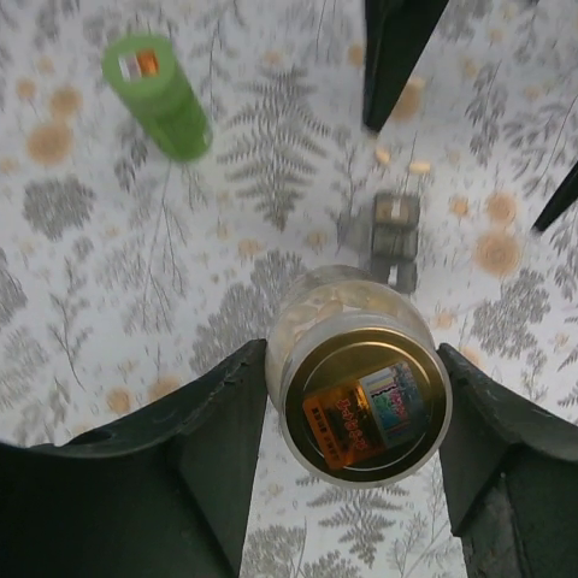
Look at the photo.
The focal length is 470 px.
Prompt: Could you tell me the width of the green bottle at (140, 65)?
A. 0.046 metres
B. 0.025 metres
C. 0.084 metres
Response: A

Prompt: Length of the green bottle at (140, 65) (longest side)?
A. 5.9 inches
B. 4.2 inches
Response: B

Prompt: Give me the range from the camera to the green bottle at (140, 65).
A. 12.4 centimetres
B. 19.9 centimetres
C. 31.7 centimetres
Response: C

